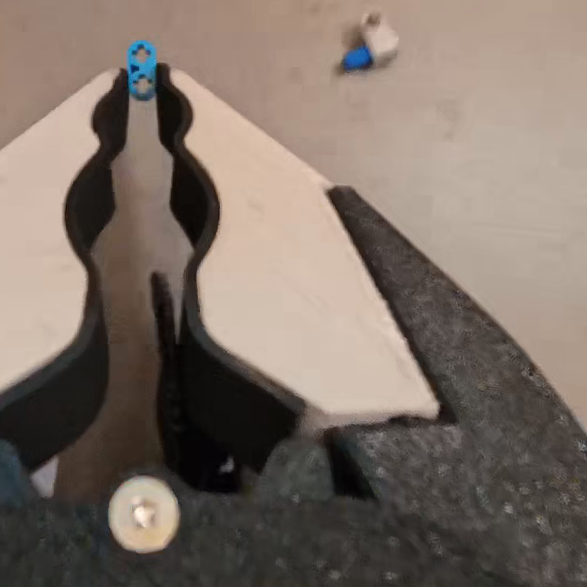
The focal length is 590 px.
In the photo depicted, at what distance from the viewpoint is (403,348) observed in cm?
7.9

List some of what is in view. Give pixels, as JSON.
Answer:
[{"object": "tiny blue two-hole link", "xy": [142, 69]}]

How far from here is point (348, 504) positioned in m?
0.062

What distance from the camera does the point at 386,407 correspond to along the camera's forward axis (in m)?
0.074

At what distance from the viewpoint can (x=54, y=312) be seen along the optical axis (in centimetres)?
7.3
